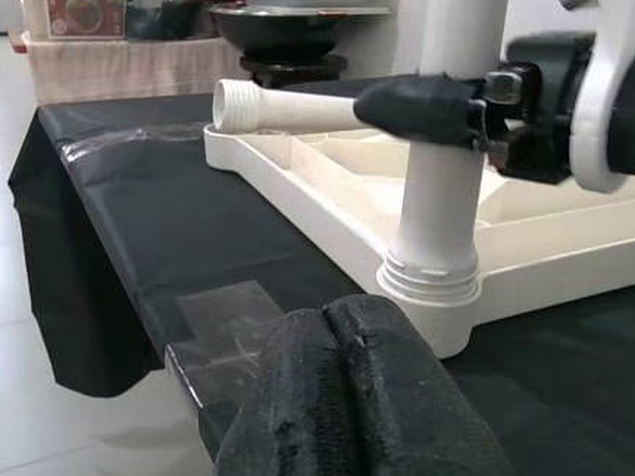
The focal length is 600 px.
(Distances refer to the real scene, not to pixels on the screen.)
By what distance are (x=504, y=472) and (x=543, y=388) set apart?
26.2 centimetres

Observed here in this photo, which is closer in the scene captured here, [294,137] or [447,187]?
[447,187]

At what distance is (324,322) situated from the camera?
0.092m

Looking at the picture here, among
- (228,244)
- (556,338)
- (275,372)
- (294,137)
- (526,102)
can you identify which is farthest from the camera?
(294,137)

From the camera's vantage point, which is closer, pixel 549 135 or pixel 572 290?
pixel 549 135

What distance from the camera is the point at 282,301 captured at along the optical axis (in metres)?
0.376

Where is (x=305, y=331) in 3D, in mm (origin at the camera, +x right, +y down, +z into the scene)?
(-2, 13, 85)

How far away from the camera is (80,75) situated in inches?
56.27

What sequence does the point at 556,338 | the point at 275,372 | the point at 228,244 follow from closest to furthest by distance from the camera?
the point at 275,372 → the point at 556,338 → the point at 228,244

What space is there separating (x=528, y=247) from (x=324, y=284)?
0.133 m

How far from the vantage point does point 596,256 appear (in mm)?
370

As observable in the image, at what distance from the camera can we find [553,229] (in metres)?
0.398

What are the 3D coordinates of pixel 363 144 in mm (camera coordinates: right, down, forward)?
(44, -87, 562)

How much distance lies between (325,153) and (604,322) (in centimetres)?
28.7

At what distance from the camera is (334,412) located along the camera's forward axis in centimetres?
6.7

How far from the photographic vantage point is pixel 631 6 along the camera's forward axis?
222 mm

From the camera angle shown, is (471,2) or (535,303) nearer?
(471,2)

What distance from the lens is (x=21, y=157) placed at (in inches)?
33.45

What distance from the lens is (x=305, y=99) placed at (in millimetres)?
570

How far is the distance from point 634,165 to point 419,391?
20.5cm

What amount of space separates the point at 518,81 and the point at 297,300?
0.192 m

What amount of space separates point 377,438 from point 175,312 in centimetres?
31.2

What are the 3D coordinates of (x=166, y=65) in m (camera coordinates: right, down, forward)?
(-0.375, -0.433, 1.503)
